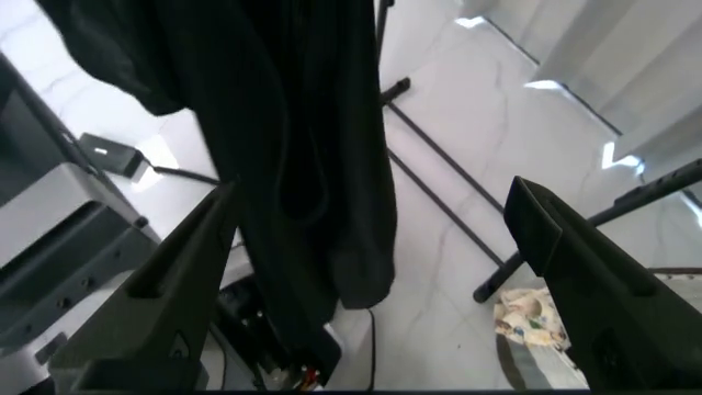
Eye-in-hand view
In this photo, of the spot at pixel (568, 42) and the spot at pixel (394, 23), the one closer to the camera is the spot at pixel (568, 42).
Seen from the camera, the spot at pixel (414, 283) lies at a depth of 1.08 metres.
Between the spot at pixel (595, 47) and the spot at pixel (507, 376), the one that lies farther from the camera is the spot at pixel (595, 47).
The picture puts the spot at pixel (579, 161) at a depth of 1.26 metres.
